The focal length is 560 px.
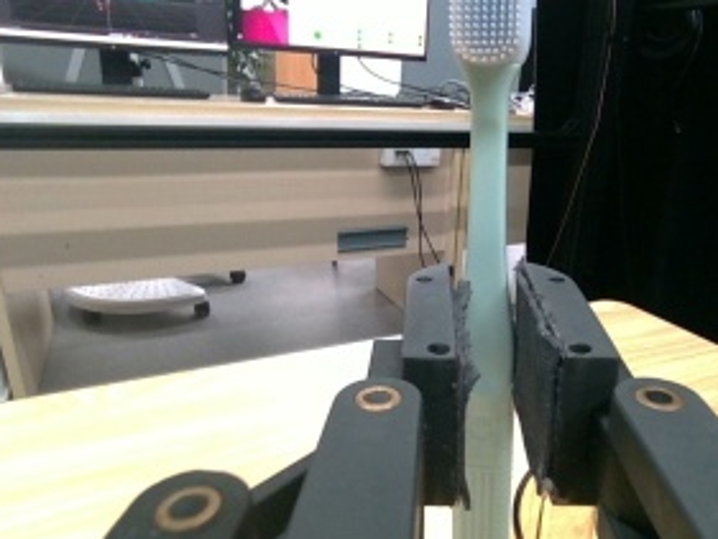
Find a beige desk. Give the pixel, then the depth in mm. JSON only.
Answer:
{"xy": [205, 177], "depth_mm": 1365}

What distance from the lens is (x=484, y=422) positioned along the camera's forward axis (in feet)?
0.334

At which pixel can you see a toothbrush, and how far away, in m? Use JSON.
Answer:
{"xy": [484, 243], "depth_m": 0.099}

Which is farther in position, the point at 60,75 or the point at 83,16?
the point at 60,75

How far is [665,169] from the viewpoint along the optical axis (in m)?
1.298

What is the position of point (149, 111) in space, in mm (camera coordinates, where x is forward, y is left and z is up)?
(1208, 425, 325)

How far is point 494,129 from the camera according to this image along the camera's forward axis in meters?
0.097

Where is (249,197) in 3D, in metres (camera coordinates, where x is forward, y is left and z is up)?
(1.413, 0.264, 0.175)

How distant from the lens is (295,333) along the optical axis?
72.84 inches

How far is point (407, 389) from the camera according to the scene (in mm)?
73

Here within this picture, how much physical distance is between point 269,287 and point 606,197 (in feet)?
4.359

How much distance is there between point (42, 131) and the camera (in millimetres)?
973

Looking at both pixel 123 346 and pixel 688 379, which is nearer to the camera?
pixel 688 379

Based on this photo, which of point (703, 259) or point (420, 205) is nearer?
point (703, 259)

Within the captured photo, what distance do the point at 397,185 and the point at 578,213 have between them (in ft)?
1.604

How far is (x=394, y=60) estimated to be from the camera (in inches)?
68.90

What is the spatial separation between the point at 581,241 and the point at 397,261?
762mm

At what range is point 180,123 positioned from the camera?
3.510ft

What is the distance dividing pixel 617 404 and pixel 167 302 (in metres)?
1.912
